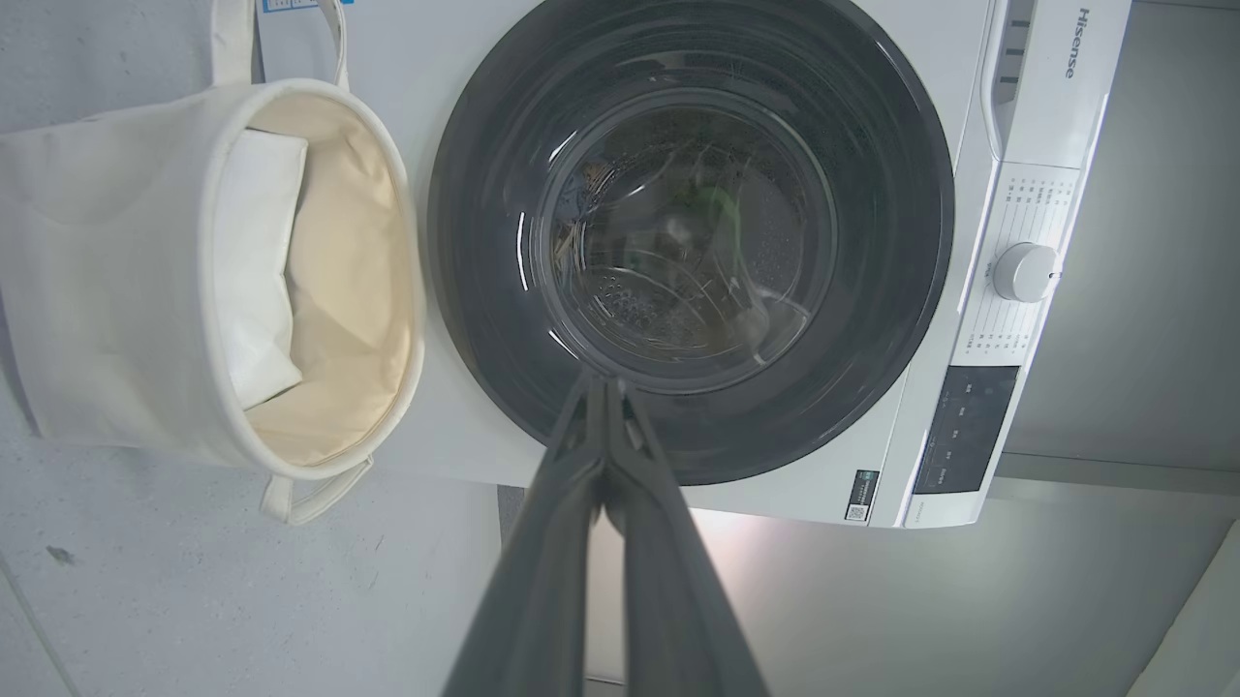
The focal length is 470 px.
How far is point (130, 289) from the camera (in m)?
0.242
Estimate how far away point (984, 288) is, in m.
0.380
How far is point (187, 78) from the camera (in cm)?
34.8
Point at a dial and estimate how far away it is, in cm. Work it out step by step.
Position in the image: (1027, 269)
Edge pixels: (1021, 301), (1034, 243)
Size in pixels = sqrt((1034 - 1021)^2 + (301 - 243)^2) = 59 px
Real size: about 4.6 cm
Distance = focal length * real size / size in pixels = 470 * 4.6 / 59 = 36.6 cm
